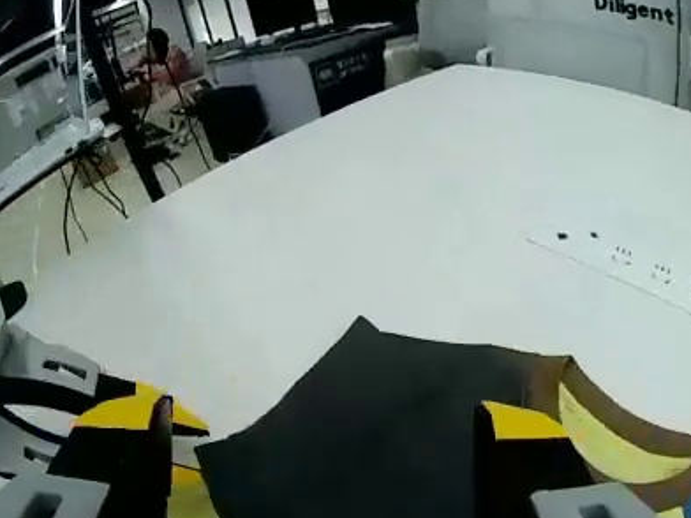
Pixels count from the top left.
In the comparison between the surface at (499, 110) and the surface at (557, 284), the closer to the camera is the surface at (557, 284).
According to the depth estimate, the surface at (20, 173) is 46.4 cm from the camera.
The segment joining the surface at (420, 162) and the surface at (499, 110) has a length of 24.3 cm.
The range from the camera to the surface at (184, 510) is 16.6 cm.
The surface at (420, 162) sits 44.9 cm from the camera.
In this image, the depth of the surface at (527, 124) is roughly 49.5 cm.
